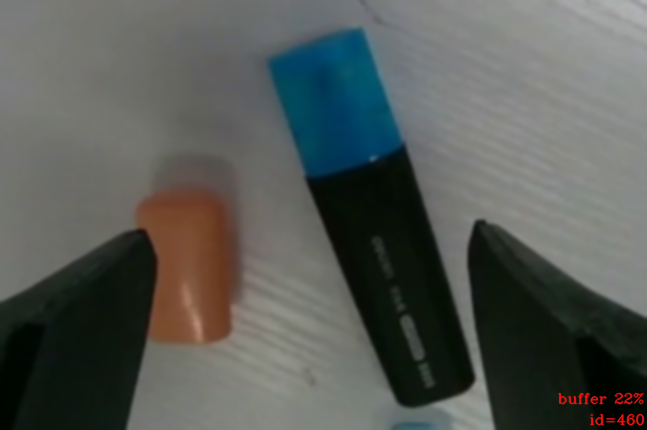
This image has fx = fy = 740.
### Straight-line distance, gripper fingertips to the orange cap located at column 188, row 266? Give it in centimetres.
Approx. 5.5 cm.

